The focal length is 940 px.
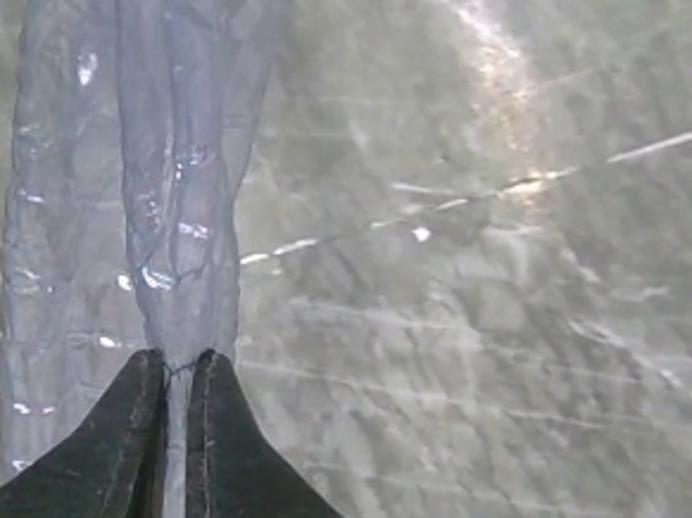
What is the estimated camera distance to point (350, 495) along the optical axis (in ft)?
1.257

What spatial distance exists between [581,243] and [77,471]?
0.311m

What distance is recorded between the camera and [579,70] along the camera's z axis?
0.384m

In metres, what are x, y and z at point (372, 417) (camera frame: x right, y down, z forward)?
(0.010, 0.064, 0.384)

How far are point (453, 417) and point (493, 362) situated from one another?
27 millimetres

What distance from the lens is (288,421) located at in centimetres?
38.9

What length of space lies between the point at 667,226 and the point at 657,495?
10.1 centimetres

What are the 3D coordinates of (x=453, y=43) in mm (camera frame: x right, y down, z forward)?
(42, -88, 391)

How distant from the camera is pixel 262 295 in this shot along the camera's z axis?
1.293ft

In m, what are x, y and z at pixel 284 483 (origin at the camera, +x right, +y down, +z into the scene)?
(-0.006, 0.022, 0.092)

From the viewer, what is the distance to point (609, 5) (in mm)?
384

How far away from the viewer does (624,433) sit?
37.1cm

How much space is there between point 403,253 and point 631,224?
8.7 cm

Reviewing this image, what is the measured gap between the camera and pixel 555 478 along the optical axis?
0.373m

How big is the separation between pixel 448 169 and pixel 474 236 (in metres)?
0.029

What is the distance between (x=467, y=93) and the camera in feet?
1.276

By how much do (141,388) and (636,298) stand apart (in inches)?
11.32

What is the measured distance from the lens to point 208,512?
0.273 feet
